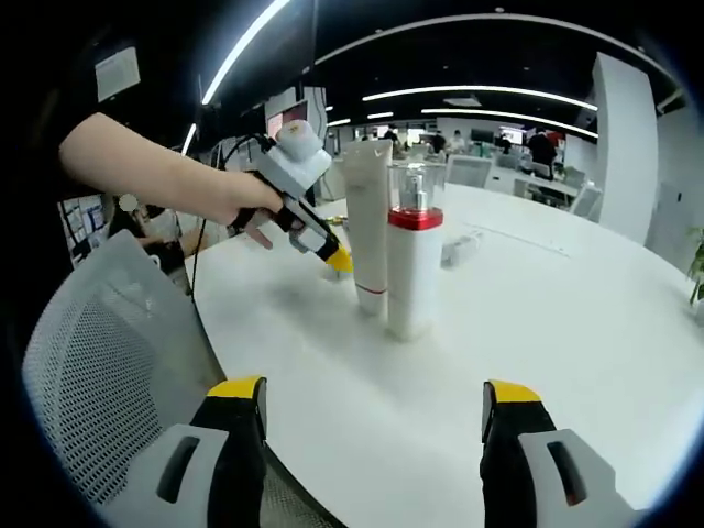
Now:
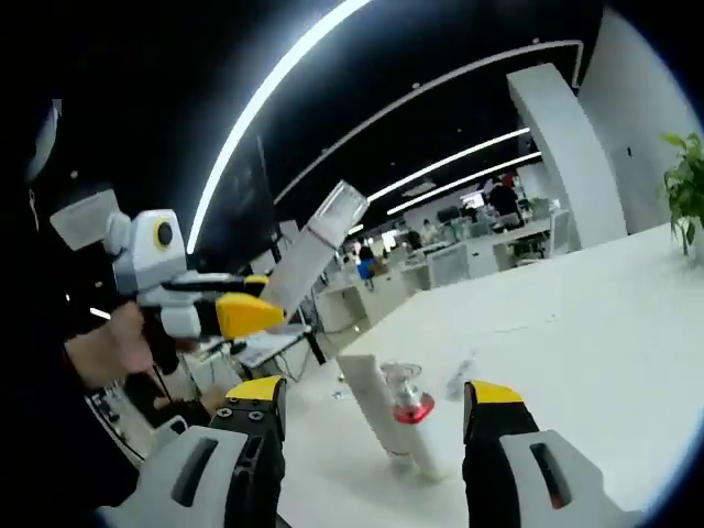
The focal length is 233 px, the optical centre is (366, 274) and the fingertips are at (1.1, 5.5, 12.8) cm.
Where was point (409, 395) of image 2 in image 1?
[418, 196]
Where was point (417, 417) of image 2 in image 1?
[420, 221]
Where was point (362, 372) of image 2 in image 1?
[367, 165]
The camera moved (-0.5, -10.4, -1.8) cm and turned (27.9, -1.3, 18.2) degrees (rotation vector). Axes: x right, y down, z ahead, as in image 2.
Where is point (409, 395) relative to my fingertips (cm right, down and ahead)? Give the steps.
In image 1: (418, 196)
Lens distortion: too large to triangulate
Depth ~ 19.8 cm
Right of the camera ~ 4.1 cm
Down from the camera ~ 11.6 cm
Offset = (right, down, depth) - fingertips = (4.1, 11.6, 19.8) - (1.1, 5.5, 12.8) = (3.0, 6.1, 7.0) cm
Would the fingertips close on that exact spot? no
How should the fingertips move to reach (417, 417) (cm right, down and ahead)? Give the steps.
In image 1: (420, 221)
Lens distortion: too large to triangulate
Depth ~ 18.9 cm
Right of the camera ~ 4.9 cm
Down from the camera ~ 13.7 cm
Offset = (right, down, depth) - fingertips = (4.9, 13.7, 18.9) - (1.1, 5.5, 12.8) = (3.8, 8.2, 6.1) cm
Would the fingertips close on that exact spot? no
